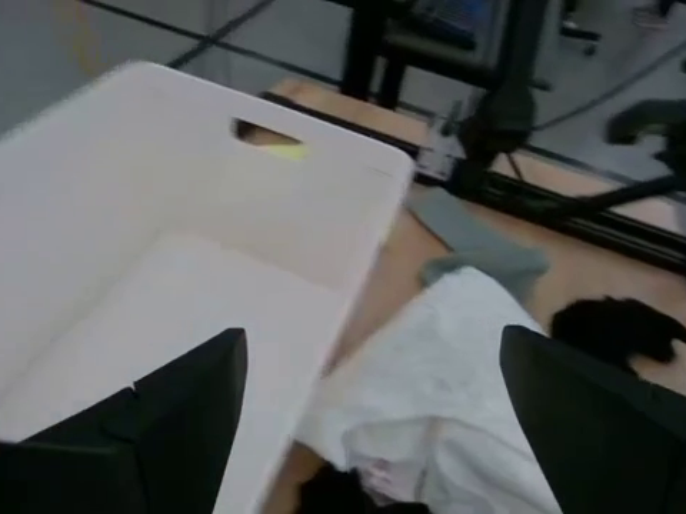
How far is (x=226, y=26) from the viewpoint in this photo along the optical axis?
9.539ft

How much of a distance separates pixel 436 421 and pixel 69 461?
0.412 m

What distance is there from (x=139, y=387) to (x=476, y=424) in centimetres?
36.7

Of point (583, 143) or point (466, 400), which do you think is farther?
point (583, 143)

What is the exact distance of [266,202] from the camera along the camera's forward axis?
20.41 inches

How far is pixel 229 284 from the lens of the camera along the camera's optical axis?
55.6 centimetres

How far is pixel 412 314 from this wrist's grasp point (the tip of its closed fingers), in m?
0.434

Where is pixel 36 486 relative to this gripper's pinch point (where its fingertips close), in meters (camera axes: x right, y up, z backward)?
(-0.035, -0.001, 0.068)

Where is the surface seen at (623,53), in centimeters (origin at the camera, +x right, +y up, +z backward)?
(227.6, 165.3, -381.3)

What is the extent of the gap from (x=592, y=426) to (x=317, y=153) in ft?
1.337

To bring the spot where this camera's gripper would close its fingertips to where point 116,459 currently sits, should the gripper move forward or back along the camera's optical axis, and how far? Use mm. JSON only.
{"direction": "back", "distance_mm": 56}

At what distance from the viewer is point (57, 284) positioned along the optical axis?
1.456ft

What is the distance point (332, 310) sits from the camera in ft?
1.820

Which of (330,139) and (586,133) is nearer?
(330,139)

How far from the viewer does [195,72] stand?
8.243 feet

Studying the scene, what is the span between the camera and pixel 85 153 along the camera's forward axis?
0.422m

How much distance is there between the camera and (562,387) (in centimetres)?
8.2

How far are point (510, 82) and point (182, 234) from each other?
484 mm

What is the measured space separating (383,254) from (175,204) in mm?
283

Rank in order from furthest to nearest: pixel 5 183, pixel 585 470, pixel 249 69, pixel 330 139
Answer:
1. pixel 249 69
2. pixel 330 139
3. pixel 5 183
4. pixel 585 470

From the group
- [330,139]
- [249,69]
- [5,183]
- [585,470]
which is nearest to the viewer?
[585,470]

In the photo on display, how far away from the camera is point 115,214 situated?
1.608 feet

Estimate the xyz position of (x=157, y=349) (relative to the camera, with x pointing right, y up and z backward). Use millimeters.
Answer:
(-198, -99, -486)

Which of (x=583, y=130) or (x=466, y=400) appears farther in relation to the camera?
(x=583, y=130)

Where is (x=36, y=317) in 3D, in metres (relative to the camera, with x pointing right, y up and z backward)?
(-0.294, -0.058, -0.429)

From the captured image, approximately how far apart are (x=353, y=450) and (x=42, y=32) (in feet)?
10.180

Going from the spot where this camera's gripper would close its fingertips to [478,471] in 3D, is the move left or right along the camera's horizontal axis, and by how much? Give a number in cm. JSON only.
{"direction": "right", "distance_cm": 10.7}
